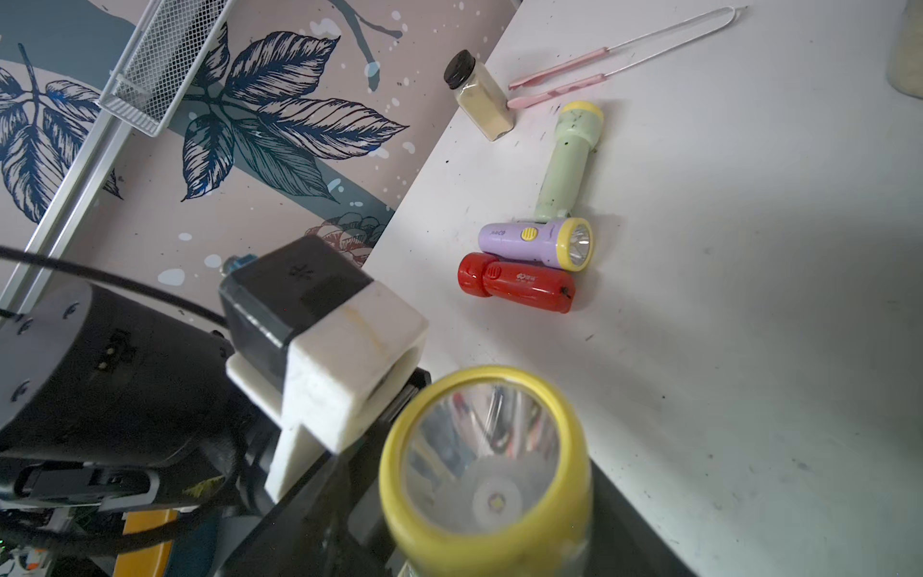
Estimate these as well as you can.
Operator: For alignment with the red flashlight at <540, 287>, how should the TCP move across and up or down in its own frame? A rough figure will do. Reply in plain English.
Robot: Shift 70 millimeters right and 43 millimeters down.
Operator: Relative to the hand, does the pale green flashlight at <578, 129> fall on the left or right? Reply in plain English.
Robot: Right, no doubt.
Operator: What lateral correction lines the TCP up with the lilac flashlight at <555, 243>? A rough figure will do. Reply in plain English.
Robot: Close to 83 millimeters right.
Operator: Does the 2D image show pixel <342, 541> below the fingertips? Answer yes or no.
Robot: Yes.
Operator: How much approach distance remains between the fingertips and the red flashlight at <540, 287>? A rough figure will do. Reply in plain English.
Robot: Estimated 197 millimeters.
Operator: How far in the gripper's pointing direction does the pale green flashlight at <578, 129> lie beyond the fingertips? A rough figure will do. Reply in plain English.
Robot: Close to 290 millimeters.
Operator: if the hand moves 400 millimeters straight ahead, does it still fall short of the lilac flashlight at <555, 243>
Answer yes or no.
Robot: No
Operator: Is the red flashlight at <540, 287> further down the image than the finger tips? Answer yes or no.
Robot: No.
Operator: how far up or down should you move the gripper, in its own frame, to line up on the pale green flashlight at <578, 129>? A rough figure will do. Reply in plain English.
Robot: Move 74 millimeters up.
